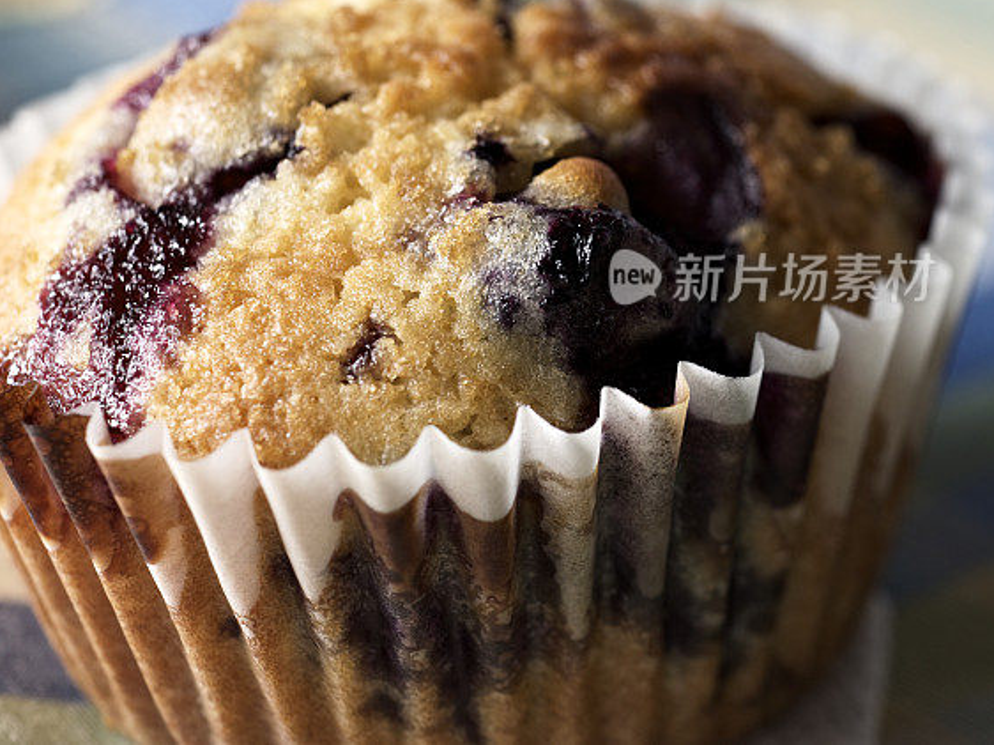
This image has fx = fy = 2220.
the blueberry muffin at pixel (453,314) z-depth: 14 cm
